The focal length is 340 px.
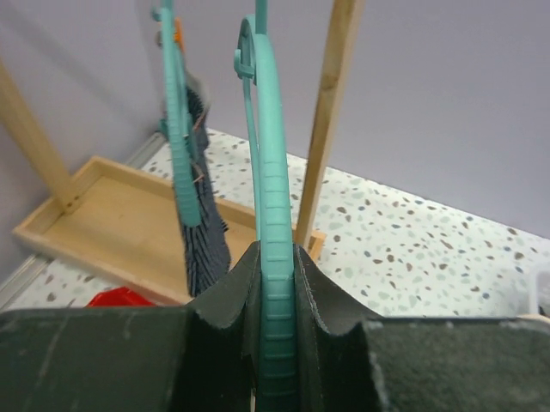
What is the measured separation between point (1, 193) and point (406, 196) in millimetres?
853

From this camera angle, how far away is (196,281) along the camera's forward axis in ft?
1.424

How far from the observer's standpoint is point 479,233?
0.775m

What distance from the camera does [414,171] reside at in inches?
31.16

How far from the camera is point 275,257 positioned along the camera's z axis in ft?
0.390

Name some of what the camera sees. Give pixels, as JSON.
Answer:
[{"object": "teal plastic hanger", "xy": [266, 189]}]

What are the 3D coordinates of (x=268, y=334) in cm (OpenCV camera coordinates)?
(-0.4, 3.9, 10.7)

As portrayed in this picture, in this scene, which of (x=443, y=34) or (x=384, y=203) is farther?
(x=384, y=203)

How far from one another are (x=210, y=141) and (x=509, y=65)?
26.59 inches

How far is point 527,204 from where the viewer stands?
73.9cm

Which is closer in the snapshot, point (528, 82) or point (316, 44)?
point (528, 82)

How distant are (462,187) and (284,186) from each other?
0.766 meters

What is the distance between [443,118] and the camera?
2.210ft

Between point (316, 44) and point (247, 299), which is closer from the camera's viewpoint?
point (247, 299)

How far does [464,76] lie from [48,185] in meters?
0.817

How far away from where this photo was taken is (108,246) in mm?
692

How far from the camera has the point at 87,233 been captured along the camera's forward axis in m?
0.710

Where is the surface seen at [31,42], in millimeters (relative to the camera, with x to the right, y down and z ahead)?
(-433, -292, 578)
